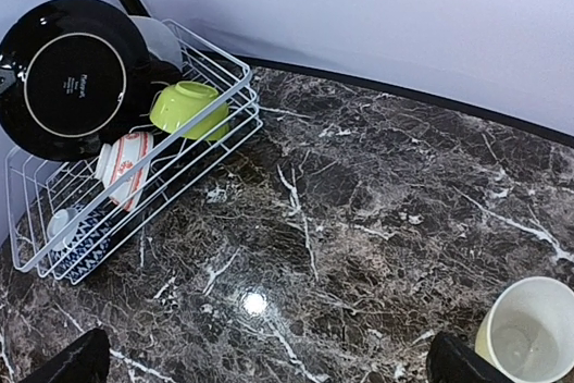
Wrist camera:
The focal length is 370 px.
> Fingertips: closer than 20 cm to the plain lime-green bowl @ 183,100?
No.
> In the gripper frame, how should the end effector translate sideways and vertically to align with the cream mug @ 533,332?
Right 23.3 cm; down 15.0 cm.
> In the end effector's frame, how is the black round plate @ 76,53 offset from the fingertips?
Left 23.1 cm; up 4.3 cm; forward 34.9 cm.
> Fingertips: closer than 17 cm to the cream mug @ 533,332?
No.
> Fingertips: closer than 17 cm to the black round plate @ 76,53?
No.
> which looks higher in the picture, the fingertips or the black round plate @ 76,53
The black round plate @ 76,53.
